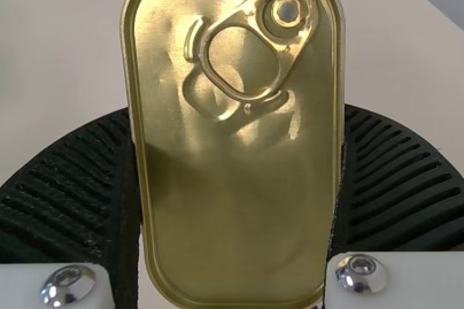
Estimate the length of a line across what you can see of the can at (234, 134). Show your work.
True size ≈ 4.8 cm
Edge pixels: (132, 134), (341, 134)
Apparent size = 341 − 132 = 209 px
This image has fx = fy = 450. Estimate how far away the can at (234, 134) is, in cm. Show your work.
Depth = focal length × true size ÷ apparent size = 450 × 4.8 ÷ 209 = 10.3 cm
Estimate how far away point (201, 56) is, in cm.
10.2
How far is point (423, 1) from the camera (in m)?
0.39
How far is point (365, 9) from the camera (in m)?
0.39
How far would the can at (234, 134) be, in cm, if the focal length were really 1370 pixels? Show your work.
Depth = focal length × true size ÷ apparent size = 1370 × 4.8 ÷ 209 = 31.5 cm
